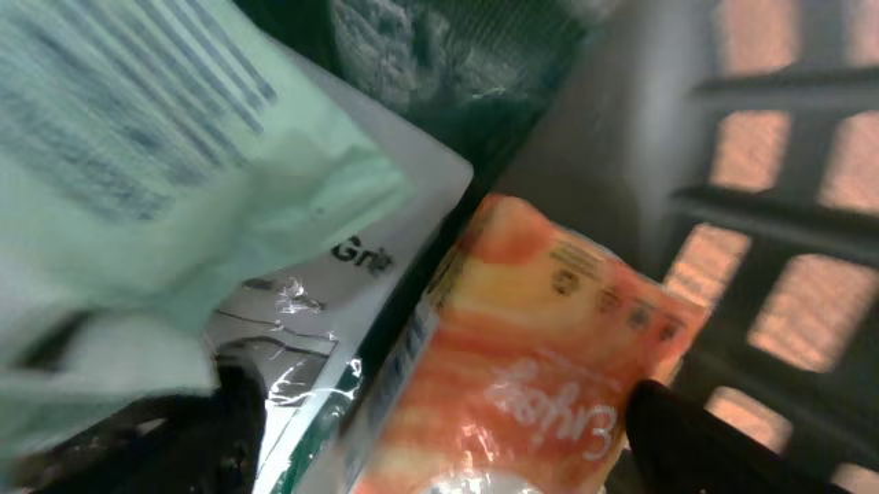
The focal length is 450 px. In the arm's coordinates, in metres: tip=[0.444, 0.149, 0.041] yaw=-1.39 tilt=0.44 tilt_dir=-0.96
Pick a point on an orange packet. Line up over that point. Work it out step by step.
Orange packet: pixel (551, 371)
Where the gripper would land: (438, 404)
Error right in the picture: about 0.018 m
Error up in the picture: about 0.013 m
Picture right, in the arm's axes = (cos(yaw), sin(yaw)) = (cos(-1.39), sin(-1.39)) = (0.180, -0.984)
Picture up, in the arm's axes = (-sin(yaw), cos(yaw)) = (0.984, 0.180)
Move = error right * picture right + error up * picture up = 0.018 * (0.180, -0.984) + 0.013 * (0.984, 0.180) = (0.016, -0.015) m
Goal = tip + move = (0.444, 0.149) + (0.016, -0.015) = (0.460, 0.134) m
Distance to move = sqrt(0.016^2 + (-0.015)^2) = 0.022 m
Already lined up (within 0.02 m)? 0.022 >= 0.02, so no
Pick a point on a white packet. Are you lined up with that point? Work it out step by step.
White packet: pixel (344, 275)
Where the gripper would land: (438, 404)
Error right in the picture: about -0.017 m
Error up in the picture: about 0.030 m
Picture right, in the arm's axes = (cos(yaw), sin(yaw)) = (cos(-1.39), sin(-1.39)) = (0.180, -0.984)
Picture up, in the arm's axes = (-sin(yaw), cos(yaw)) = (0.984, 0.180)
Move = error right * picture right + error up * picture up = -0.017 * (0.180, -0.984) + 0.030 * (0.984, 0.180) = (0.026, 0.022) m
Goal = tip + move = (0.444, 0.149) + (0.026, 0.022) = (0.470, 0.171) m
Distance to move = sqrt(0.026^2 + 0.022^2) = 0.034 m
Lined up (within 0.02 m)? 0.034 >= 0.02, so no
